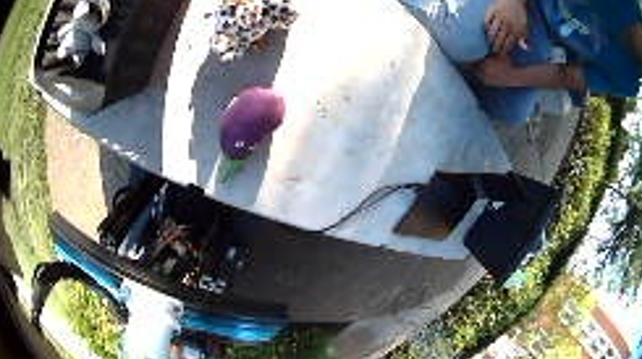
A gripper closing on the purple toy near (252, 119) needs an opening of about 3.2 in.
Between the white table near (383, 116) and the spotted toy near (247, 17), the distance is 13.3 in.
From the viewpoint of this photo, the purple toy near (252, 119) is 11.2 in away.
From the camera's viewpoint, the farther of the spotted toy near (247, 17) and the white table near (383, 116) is the white table.
